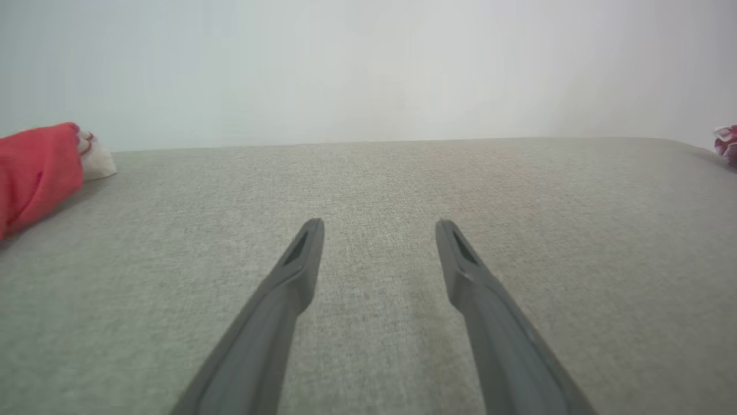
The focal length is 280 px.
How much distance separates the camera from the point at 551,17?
0.457 m

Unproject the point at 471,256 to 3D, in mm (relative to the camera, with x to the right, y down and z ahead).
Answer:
(32, 18, 86)

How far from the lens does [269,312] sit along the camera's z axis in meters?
0.068

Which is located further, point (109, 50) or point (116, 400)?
point (109, 50)

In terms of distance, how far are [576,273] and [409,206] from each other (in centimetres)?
9.3

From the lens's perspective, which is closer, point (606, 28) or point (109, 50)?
point (109, 50)

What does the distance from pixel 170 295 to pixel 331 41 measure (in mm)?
391

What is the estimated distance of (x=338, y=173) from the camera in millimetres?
217

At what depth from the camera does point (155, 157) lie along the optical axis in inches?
9.66

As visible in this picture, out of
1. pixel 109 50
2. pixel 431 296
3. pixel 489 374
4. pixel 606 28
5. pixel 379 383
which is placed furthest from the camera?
pixel 606 28

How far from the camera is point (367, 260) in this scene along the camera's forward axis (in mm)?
133

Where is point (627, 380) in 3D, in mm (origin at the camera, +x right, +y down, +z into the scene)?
(90, 63, 91)

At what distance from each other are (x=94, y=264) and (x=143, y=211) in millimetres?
43

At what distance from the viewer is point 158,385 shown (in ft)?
0.276

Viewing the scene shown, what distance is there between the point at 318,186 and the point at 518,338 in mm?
156

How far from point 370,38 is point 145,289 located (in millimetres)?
414

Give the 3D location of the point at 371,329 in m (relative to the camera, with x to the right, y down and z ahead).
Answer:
(0.002, 0.049, 0.103)

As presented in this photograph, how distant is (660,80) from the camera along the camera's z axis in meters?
0.580

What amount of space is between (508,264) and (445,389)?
73 mm

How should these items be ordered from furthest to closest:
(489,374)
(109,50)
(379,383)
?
(109,50)
(379,383)
(489,374)

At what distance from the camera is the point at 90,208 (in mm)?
163

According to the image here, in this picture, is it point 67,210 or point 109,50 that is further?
point 109,50

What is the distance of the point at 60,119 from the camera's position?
14.30 inches
